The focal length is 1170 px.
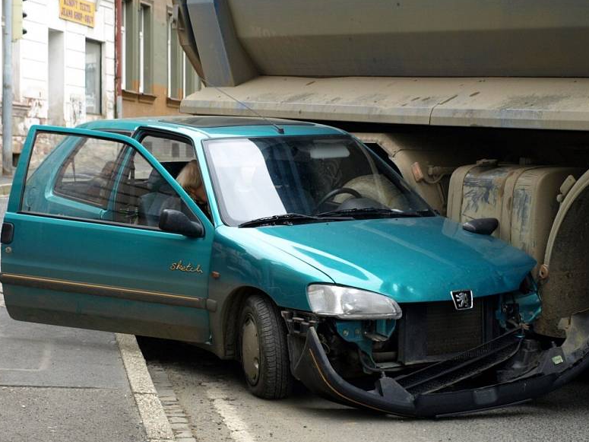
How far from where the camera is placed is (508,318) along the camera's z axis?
6.37m

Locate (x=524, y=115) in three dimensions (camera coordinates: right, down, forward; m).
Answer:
(1.40, -0.65, 7.12)

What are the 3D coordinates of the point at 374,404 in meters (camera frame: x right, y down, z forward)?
(0.39, 0.89, 5.68)

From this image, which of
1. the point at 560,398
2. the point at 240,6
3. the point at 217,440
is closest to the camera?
the point at 217,440

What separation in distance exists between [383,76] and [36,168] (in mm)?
2729

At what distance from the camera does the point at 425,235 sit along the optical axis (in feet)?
21.7

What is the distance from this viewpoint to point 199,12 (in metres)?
9.77

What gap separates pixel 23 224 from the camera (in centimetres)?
733

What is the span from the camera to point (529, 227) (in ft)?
23.2

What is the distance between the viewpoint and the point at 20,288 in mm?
7324

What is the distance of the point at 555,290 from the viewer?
6876 millimetres

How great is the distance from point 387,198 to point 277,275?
1.52m

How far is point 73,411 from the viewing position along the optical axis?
555 centimetres

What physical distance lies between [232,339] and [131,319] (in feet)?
2.34

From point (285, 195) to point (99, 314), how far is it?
4.42 ft

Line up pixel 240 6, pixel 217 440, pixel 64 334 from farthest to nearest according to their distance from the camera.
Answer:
1. pixel 240 6
2. pixel 64 334
3. pixel 217 440

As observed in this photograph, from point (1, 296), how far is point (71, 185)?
7.63 ft

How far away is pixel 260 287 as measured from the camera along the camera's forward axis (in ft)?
20.1

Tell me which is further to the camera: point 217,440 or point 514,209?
point 514,209

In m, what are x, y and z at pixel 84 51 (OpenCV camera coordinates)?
(-5.31, -4.29, 29.48)

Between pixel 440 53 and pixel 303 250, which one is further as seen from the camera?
pixel 440 53

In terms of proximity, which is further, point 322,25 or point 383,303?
point 322,25

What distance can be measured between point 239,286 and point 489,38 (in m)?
2.57
